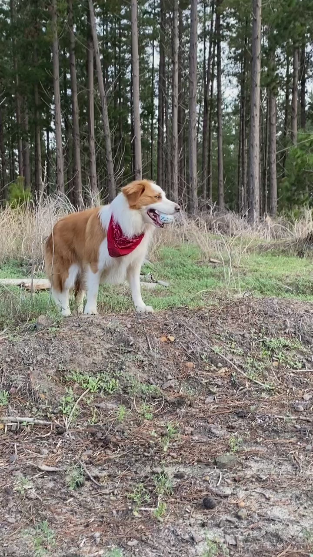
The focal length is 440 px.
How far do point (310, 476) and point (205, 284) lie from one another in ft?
12.9

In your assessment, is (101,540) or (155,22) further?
(155,22)

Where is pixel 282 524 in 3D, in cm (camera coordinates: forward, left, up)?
(177, -51, -98)

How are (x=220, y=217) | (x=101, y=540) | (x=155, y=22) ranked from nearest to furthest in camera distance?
(x=101, y=540) → (x=220, y=217) → (x=155, y=22)

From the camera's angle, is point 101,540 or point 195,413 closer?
point 101,540

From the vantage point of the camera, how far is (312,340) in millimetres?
3568

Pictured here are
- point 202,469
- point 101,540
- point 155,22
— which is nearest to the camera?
point 101,540

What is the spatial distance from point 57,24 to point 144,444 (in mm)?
15718

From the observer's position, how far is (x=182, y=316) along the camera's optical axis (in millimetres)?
3756

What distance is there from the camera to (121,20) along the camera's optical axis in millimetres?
19562

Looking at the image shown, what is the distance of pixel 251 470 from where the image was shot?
216 centimetres

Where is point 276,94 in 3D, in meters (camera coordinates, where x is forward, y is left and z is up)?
(14.38, -3.91, 6.01)

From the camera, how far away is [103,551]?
1.64 metres

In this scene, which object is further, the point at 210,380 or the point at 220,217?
the point at 220,217

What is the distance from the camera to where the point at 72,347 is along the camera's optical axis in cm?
312

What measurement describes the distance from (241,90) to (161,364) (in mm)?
22825

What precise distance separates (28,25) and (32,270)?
54.0 ft

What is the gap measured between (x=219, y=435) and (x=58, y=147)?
1466 cm

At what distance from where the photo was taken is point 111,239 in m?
4.22

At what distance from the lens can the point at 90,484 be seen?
6.74 ft

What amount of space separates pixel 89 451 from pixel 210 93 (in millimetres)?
25108

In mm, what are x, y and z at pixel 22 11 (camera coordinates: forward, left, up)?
(17062, 5194, 10345)

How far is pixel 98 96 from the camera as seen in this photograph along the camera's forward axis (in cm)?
2000
